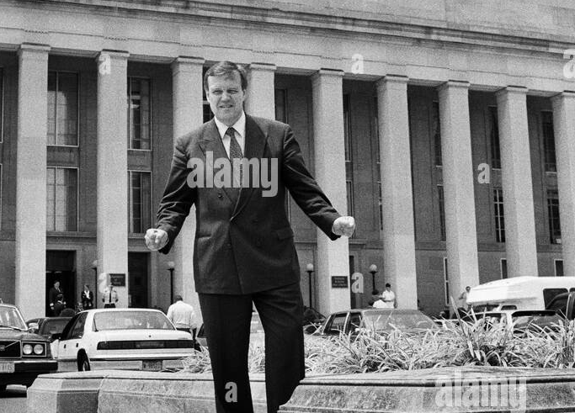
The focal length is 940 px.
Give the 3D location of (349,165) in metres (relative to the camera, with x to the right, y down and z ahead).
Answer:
(2.87, -1.91, 43.70)

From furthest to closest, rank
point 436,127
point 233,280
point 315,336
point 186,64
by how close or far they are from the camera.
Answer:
1. point 436,127
2. point 186,64
3. point 315,336
4. point 233,280

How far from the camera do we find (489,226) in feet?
150

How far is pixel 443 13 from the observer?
44.0m

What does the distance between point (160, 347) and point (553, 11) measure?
3442 cm

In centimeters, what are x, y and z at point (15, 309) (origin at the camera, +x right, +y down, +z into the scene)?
(-516, 195, 1751)

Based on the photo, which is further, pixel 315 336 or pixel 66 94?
pixel 66 94

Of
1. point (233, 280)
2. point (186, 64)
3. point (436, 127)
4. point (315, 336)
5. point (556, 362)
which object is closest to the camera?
point (233, 280)

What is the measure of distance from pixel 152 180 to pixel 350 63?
1000 centimetres

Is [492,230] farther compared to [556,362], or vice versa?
[492,230]

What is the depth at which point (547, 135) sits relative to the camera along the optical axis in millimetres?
48929

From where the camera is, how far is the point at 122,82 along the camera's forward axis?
3740 centimetres

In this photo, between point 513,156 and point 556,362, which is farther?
point 513,156

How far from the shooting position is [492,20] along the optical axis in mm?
44615

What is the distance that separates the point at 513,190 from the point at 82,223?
1900 cm

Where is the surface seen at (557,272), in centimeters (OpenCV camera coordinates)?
(1320, 326, 4674)

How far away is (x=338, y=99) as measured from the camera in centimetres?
4039

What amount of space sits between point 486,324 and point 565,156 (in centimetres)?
3950

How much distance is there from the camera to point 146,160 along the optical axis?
40754 mm

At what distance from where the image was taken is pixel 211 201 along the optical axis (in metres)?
4.87

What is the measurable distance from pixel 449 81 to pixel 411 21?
3.17 metres

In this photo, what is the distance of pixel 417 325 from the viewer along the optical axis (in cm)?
1838

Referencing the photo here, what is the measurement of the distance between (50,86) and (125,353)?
2477 centimetres
